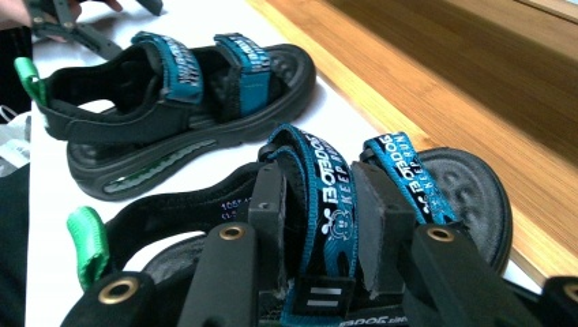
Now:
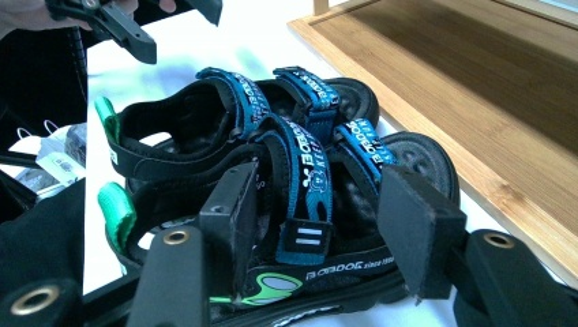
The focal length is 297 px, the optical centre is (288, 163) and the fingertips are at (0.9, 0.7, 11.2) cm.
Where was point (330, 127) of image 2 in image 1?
[268, 90]
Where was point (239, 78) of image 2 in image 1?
[167, 40]
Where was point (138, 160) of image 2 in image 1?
[67, 121]
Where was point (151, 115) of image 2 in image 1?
[88, 81]
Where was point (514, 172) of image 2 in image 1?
[437, 127]
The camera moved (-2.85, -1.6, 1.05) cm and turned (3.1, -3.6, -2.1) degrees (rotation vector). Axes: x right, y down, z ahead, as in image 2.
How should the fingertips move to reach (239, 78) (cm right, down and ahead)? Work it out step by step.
Match in image 1: (167, 40)
Lens distortion: small
Without the rotation = (167, 40) rotated by (-3.1, 3.6, 2.1) degrees = (195, 57)
Parallax in x = 195 - 239 = -44 px
Pixels from centre = 195 - 288 = -93 px
Depth = (focal length * move right - pixels from centre * move ahead) / parallax = (297 * (-2.85) - (-93) * 1.05) / (-44) = (-846.45 - (-97.65)) / (-44) = -748.8 / (-44) = 17.0 cm
Right of the camera = (x - centre x) * depth / focal length = (239 - 288) * 17.0 / 297 = -2.8 cm
Down from the camera = (y - centre y) * depth / focal length = (78 - 163) * 17.0 / 297 = -4.9 cm
Offset = (right, down, depth) - fingertips = (-2.8, -4.9, 17.0) - (0.9, 0.7, 11.2) = (-3.7, -5.6, 5.8) cm
Between the fingers? no
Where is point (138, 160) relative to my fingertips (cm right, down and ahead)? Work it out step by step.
Match in image 1: (67, 121)
Lens distortion: small
Without the rotation = (67, 121) rotated by (-3.1, 3.6, 2.1) degrees = (97, 131)
Parallax in x = 97 - 138 = -41 px
Pixels from centre = 97 - 288 = -191 px
Depth = (focal length * move right - pixels from centre * move ahead) / parallax = (297 * (-2.85) - (-191) * 1.05) / (-41) = (-846.45 - (-200.55)) / (-41) = -645.9 / (-41) = 15.8 cm
Right of the camera = (x - centre x) * depth / focal length = (138 - 288) * 15.8 / 297 = -8.0 cm
Down from the camera = (y - centre y) * depth / focal length = (160 - 163) * 15.8 / 297 = -0.2 cm
Offset = (right, down, depth) - fingertips = (-8.0, -0.2, 15.8) - (0.9, 0.7, 11.2) = (-8.9, -0.9, 4.6) cm
Between the fingers? no
